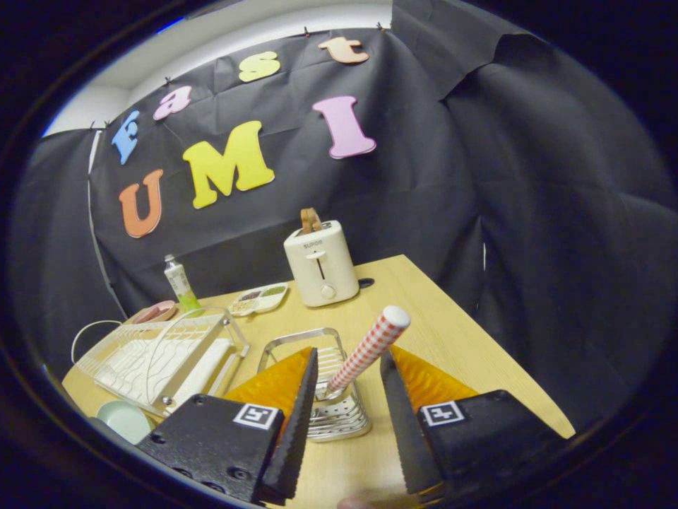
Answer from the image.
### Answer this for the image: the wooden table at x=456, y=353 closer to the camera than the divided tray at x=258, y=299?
yes

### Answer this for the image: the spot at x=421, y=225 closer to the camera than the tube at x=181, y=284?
no

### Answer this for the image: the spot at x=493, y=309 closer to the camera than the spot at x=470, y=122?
no

